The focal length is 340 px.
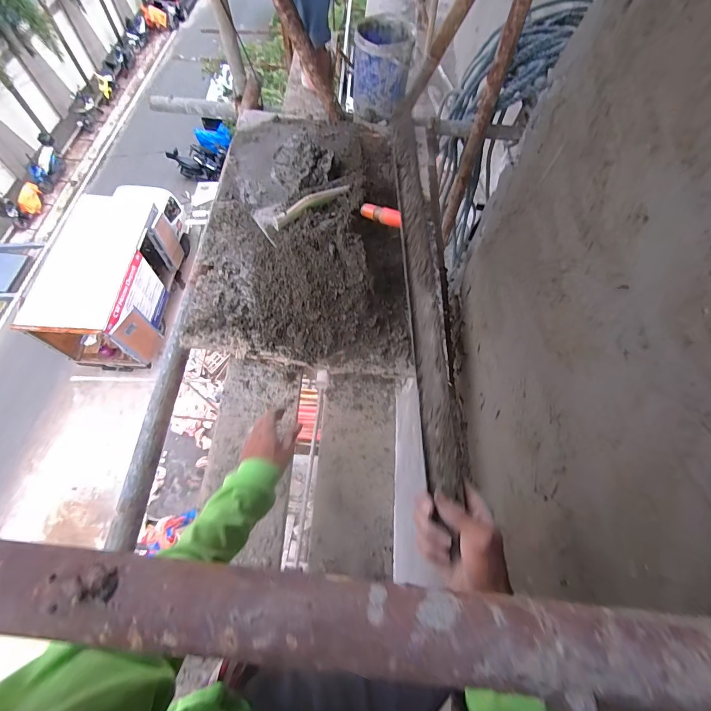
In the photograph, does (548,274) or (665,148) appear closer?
(665,148)

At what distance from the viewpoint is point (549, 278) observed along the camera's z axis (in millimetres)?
511

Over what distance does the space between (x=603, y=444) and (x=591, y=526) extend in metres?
0.100

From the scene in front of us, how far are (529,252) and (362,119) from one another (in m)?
0.792

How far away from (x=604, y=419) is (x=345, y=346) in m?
0.463

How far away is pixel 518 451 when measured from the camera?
570mm

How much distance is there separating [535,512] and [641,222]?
40.8 centimetres

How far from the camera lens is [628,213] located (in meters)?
0.370

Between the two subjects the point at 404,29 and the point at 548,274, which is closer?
the point at 548,274

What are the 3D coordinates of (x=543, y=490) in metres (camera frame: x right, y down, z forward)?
(0.278, 0.200, 0.496)

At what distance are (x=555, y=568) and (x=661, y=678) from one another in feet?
0.952

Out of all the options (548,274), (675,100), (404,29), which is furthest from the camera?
(404,29)

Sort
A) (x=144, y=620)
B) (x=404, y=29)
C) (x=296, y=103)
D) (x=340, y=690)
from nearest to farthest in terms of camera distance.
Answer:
1. (x=144, y=620)
2. (x=340, y=690)
3. (x=404, y=29)
4. (x=296, y=103)

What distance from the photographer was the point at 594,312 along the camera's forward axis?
1.362ft

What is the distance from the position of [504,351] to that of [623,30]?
449mm

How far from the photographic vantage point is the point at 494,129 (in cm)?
112.8

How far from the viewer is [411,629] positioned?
19.5 centimetres

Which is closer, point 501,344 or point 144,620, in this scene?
point 144,620

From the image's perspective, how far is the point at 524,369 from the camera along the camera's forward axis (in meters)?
0.562

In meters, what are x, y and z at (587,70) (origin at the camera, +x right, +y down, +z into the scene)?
(0.314, -0.384, 0.453)

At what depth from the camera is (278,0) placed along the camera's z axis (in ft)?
2.684

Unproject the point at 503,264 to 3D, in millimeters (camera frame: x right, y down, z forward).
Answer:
(294, -180, 666)

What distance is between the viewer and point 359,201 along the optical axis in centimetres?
81.0
